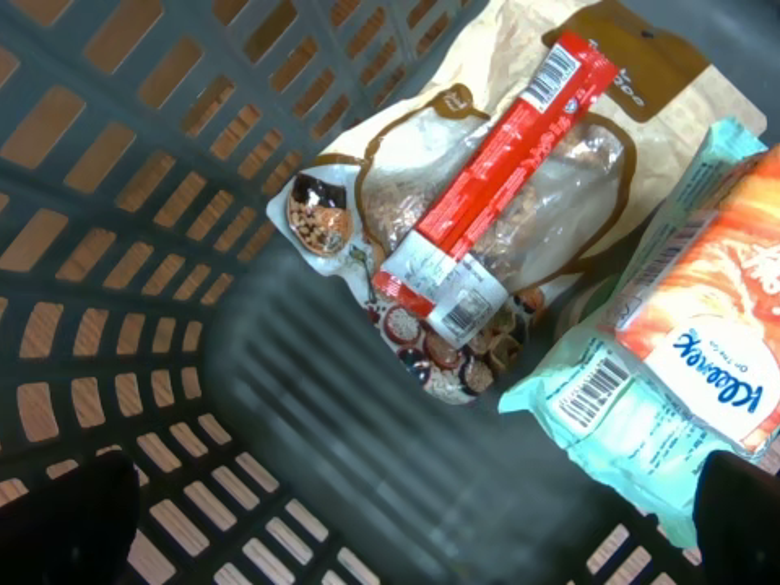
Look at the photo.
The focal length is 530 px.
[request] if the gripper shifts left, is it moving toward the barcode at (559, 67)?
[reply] No
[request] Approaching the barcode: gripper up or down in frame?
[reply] Up
